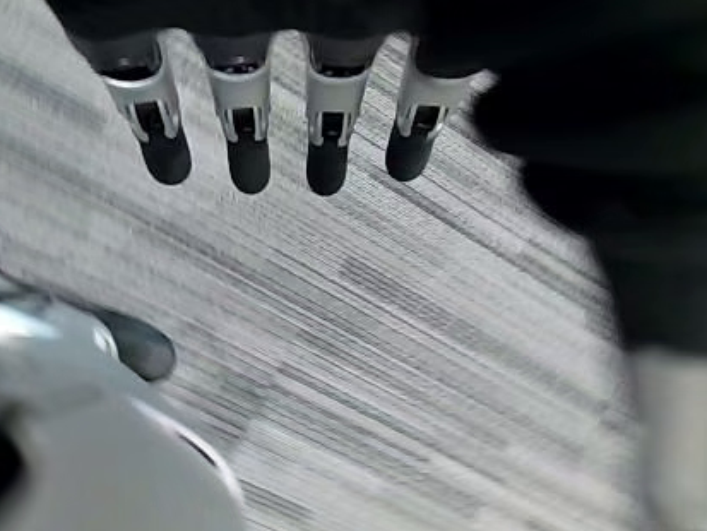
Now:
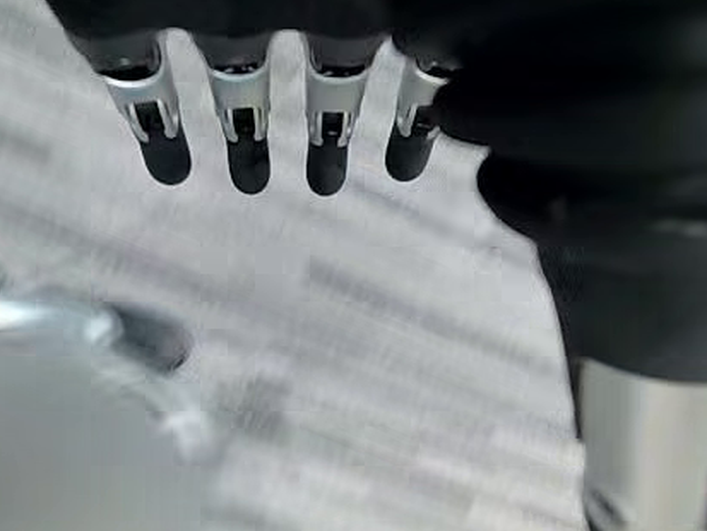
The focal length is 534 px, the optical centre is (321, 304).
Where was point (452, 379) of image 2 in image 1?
[469, 389]
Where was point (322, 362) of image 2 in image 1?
[344, 359]
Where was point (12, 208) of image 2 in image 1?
[59, 178]
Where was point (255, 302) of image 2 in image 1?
[285, 294]
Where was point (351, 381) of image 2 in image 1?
[370, 381]
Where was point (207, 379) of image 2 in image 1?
[231, 365]
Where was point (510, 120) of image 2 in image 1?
on the gripper
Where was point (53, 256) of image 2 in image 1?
[94, 229]
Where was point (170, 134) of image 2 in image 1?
on the gripper
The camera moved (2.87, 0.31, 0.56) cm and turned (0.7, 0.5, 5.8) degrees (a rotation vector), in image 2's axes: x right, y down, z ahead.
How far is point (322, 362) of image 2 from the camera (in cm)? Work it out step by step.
In image 1: (344, 359)
Lens distortion: small
Without the rotation = (344, 359) rotated by (-0.7, -0.5, -5.8) degrees = (345, 363)
Disparity in x = 345 − 322 = 23 px
Pixels from centre = 345 − 321 = 24 px
Depth = (focal length × move right − pixels from centre × move ahead) ÷ disparity = (534 × 2.87 − 24 × 0.56) ÷ 23 = (1532.58 − 13.44) ÷ 23 = 1519.14 ÷ 23 = 66.0 cm
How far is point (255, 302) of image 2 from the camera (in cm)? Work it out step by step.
In image 1: (285, 294)
Lens distortion: small
Without the rotation = (285, 294) rotated by (-0.7, -0.5, -5.8) degrees = (280, 304)
Disparity in x = 280 − 255 = 25 px
Pixels from centre = 280 − 321 = -41 px
Depth = (focal length × move right − pixels from centre × move ahead) ÷ disparity = (534 × 2.87 − (-41) × 0.56) ÷ 25 = (1532.58 − (-22.96)) ÷ 25 = 1555.54 ÷ 25 = 62.2 cm
